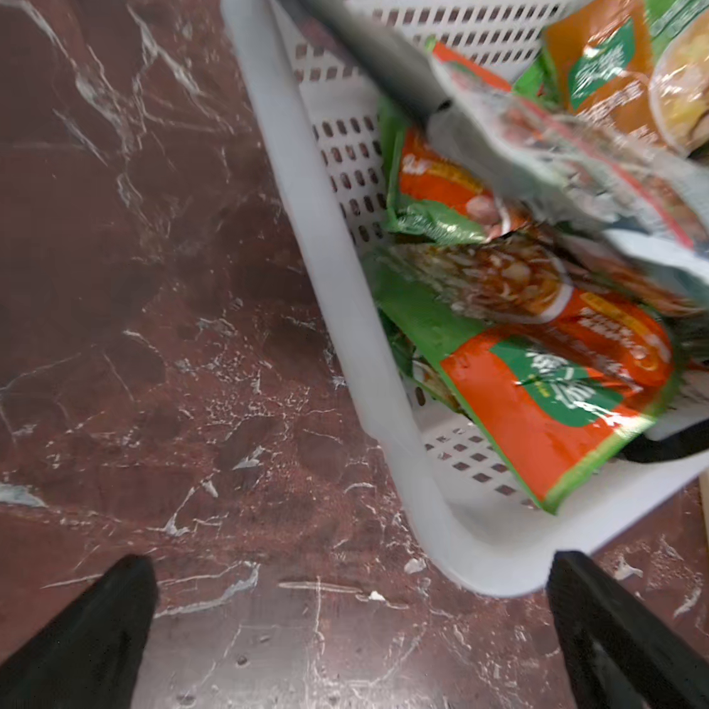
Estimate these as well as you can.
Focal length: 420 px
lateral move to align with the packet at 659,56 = Right: 0.20 m.
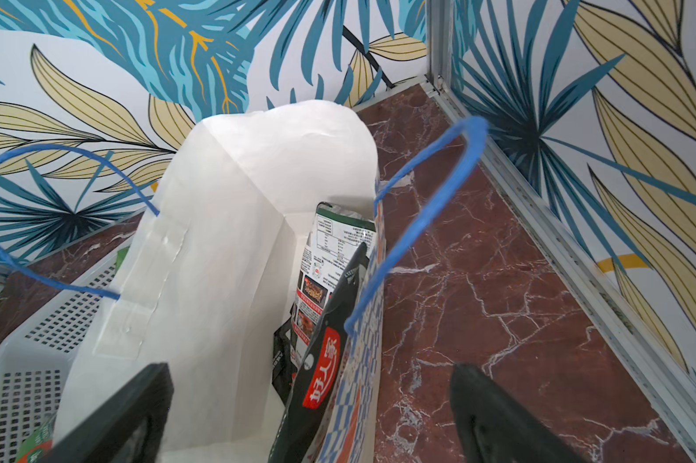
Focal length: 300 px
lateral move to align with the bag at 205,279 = Left: 0.12 m.
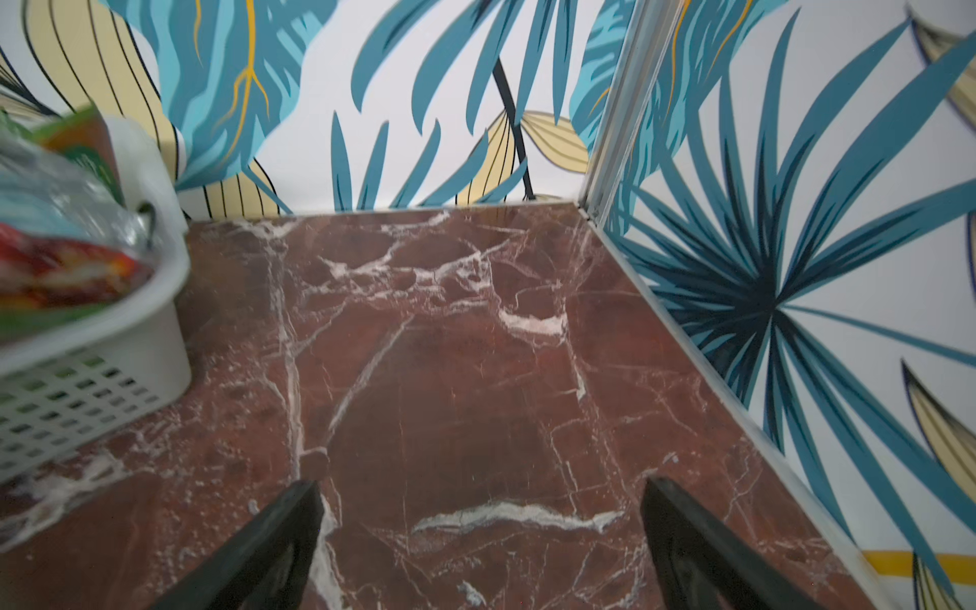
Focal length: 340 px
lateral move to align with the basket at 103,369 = Left: 0.20 m.
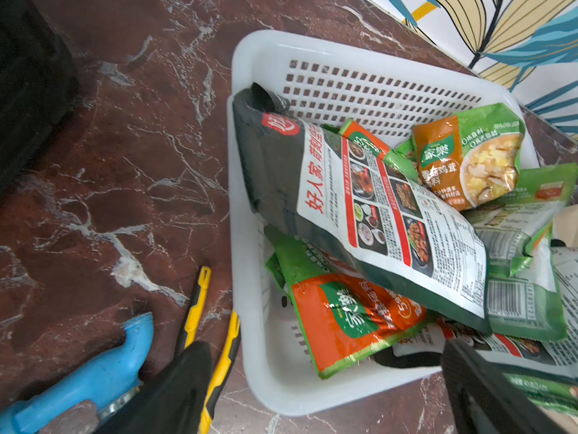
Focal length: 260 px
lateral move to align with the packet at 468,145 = Right: 0.17 m.
